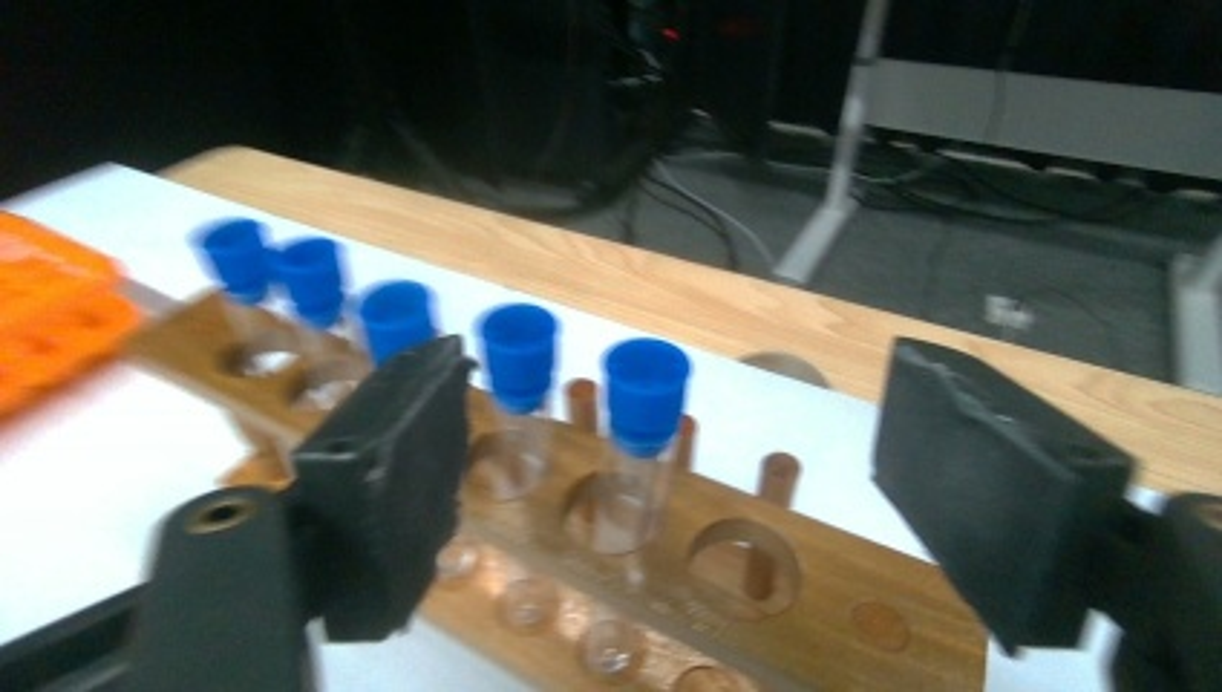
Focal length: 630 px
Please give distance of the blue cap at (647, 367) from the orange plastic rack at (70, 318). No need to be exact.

The blue cap at (647, 367) and the orange plastic rack at (70, 318) sit about 318 millimetres from each other.

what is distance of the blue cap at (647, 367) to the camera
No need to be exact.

Seen from the camera, the blue cap at (647, 367) lies at a depth of 123 millimetres.

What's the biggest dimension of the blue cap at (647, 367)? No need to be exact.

From one end to the other, the blue cap at (647, 367) is roughly 23 millimetres.

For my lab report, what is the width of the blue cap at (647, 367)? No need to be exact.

The real width of the blue cap at (647, 367) is roughly 14 millimetres.

